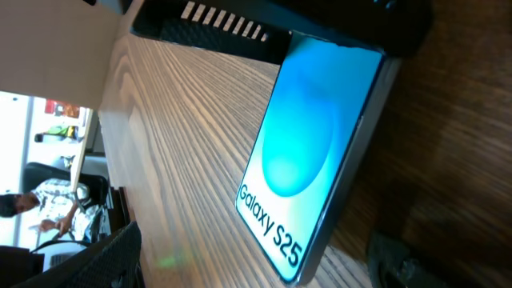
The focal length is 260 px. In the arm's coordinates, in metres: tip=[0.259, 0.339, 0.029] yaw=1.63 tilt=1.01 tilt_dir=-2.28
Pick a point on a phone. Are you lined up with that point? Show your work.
Phone: pixel (334, 78)
Going straight down, the gripper lands at: (279, 235)
Gap right in the image: about 0.028 m
Gap up in the image: about 0.058 m
Image right, in the arm's axes = (cos(yaw), sin(yaw)) = (cos(1.63), sin(1.63)) = (-0.059, 0.998)
Image up, in the arm's axes = (-sin(yaw), cos(yaw)) = (-0.998, -0.059)
Move = gap right * image right + gap up * image up = 0.028 * (-0.059, 0.998) + 0.058 * (-0.998, -0.059) = (-0.060, 0.025) m
Goal = tip + move = (0.259, 0.339) + (-0.060, 0.025) = (0.199, 0.364) m
Length of the move = sqrt((-0.060)^2 + 0.025^2) = 0.065 m
Lined up (within 0.02 m)? 0.065 >= 0.02, so no
